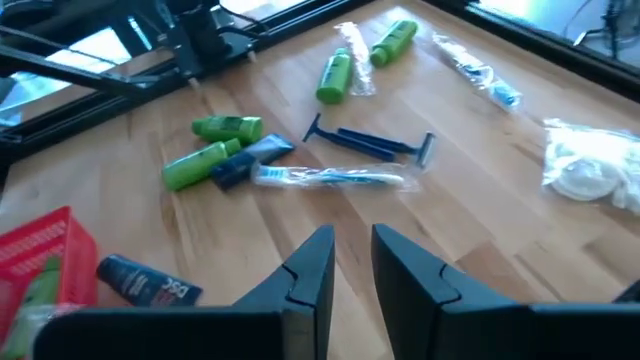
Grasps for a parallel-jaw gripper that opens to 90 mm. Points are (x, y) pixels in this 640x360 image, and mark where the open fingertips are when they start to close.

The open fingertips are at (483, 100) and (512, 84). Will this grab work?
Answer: Yes

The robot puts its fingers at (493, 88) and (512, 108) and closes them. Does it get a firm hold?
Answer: No

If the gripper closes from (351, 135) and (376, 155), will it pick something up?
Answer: No

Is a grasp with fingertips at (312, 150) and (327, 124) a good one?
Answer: No

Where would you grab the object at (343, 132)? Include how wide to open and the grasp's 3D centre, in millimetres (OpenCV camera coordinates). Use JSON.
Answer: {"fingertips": [[357, 159], [369, 132]], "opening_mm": 45, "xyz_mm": [44, -39, 378]}

